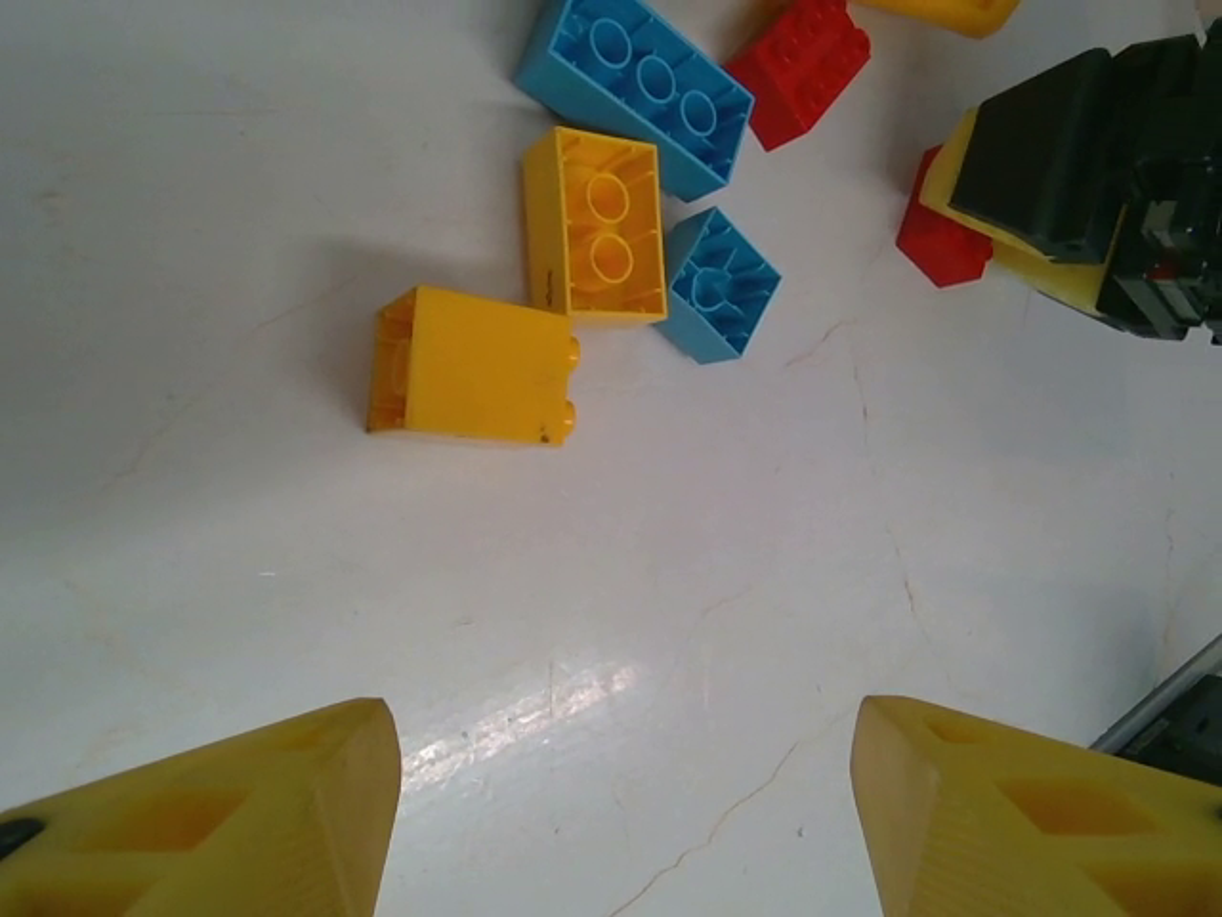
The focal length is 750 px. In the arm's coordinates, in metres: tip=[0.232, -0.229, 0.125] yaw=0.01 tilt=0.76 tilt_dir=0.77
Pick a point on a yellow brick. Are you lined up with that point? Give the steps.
Yellow brick: at (474, 365)
Where the gripper would land, going straight down: (370, 620)
Gap right in the picture ≈ 0.014 m
Gap up in the picture ≈ 0.059 m
Picture right, in the arm's axes = (cos(yaw), sin(yaw)) = (cos(0.01), sin(0.01)) = (1.000, 0.010)
Picture up, in the arm's axes = (-sin(yaw), cos(yaw)) = (-0.010, 1.000)
Move = gap right × picture right + gap up × picture up = 0.014 × (1.000, 0.010) + 0.059 × (-0.010, 1.000) = (0.013, 0.059) m
New position = tip + move = (0.232, -0.229) + (0.013, 0.059) = (0.245, -0.170) m
Distance to move = √(0.013² + 0.059²) = 0.060 m
Lined up (within 0.02 m)? 0.060 ≥ 0.02, so no
